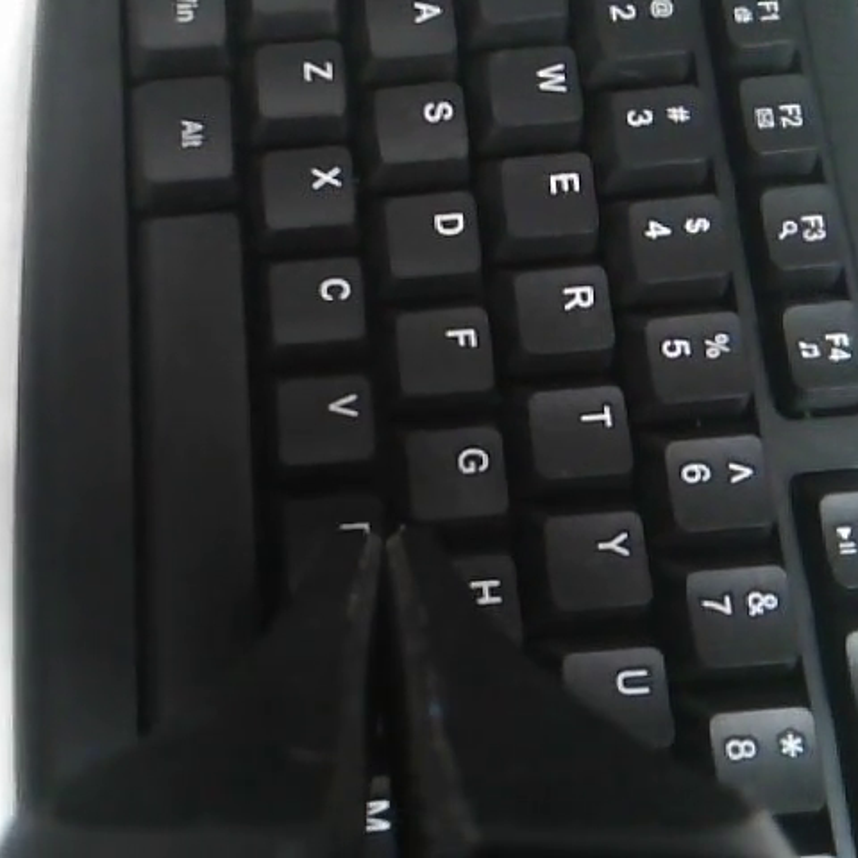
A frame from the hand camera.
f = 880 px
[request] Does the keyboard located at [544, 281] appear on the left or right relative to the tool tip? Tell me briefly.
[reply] For the keyboard located at [544, 281], it's right.
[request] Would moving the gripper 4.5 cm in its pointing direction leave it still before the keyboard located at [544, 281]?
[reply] No
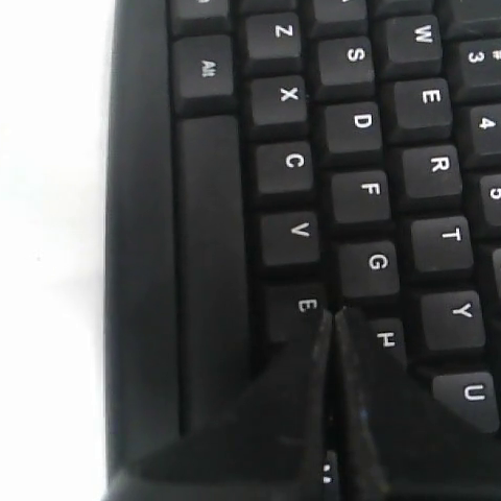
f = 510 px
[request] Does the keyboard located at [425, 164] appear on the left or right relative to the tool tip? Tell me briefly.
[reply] For the keyboard located at [425, 164], it's right.
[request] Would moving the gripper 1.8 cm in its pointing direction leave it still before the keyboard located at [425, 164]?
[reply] Yes
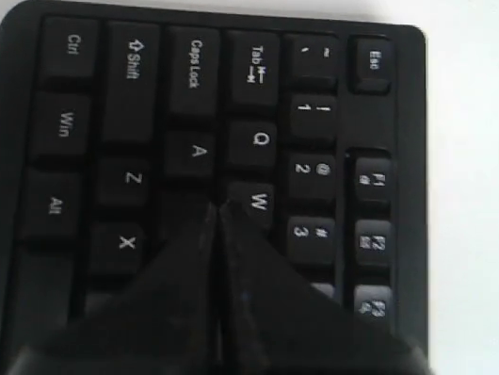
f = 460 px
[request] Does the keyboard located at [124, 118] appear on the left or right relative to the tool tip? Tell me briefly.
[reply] For the keyboard located at [124, 118], it's left.
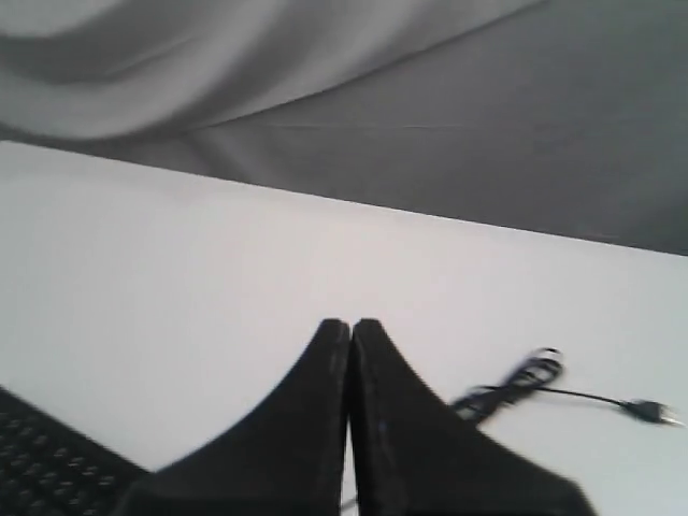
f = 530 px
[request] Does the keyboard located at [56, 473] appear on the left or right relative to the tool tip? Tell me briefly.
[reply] For the keyboard located at [56, 473], it's left.
